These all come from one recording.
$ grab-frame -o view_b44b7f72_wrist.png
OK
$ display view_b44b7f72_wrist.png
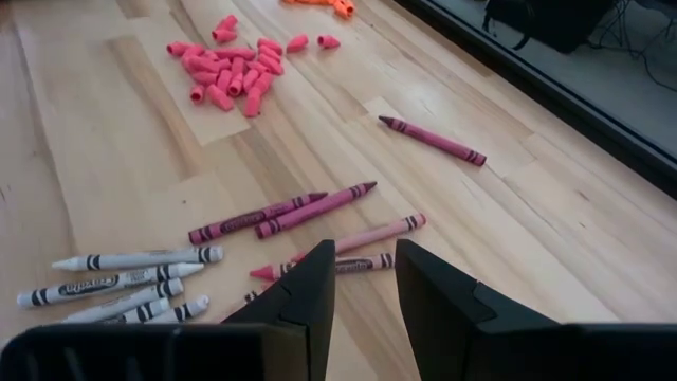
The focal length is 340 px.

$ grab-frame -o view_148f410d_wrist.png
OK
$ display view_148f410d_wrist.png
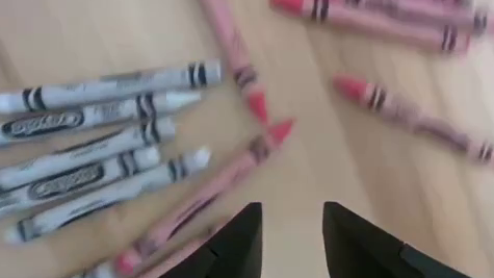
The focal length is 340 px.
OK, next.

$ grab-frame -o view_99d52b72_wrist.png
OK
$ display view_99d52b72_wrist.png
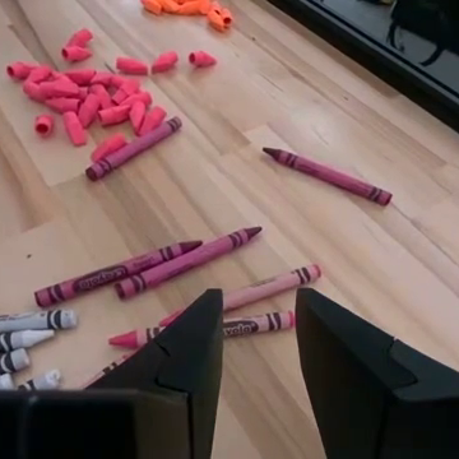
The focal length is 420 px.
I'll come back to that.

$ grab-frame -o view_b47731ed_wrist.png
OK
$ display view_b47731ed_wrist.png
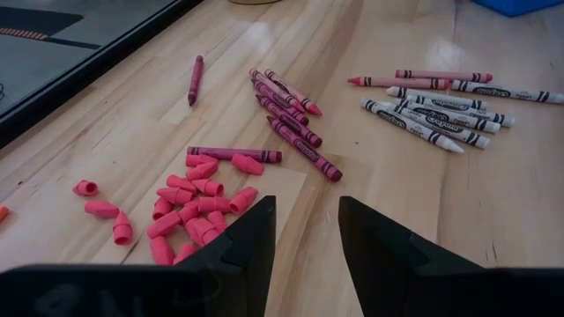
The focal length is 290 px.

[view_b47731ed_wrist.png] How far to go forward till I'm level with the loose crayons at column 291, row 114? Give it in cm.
15.5 centimeters
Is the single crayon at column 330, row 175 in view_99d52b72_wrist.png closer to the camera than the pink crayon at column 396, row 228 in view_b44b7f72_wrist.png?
No
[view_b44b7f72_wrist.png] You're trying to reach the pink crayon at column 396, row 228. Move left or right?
Right
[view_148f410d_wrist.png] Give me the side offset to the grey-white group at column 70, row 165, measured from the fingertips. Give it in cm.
Left 8.5 centimeters
